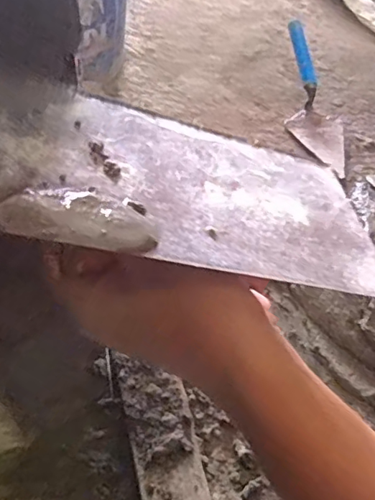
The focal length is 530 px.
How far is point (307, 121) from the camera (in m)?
0.932
